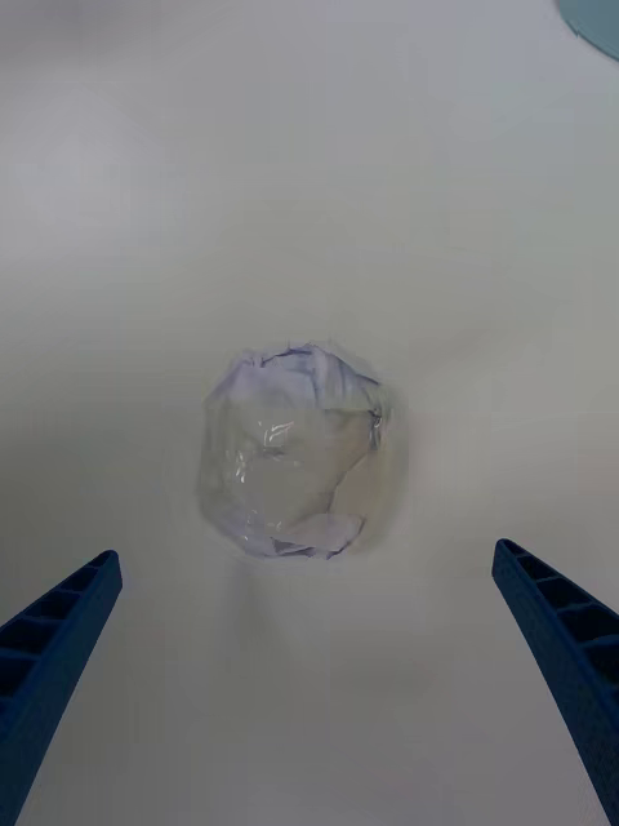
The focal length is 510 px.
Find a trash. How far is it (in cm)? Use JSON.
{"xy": [294, 453], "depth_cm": 15.7}
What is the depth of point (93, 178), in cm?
27.2
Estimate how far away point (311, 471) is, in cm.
15.9
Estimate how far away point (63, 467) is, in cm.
23.2
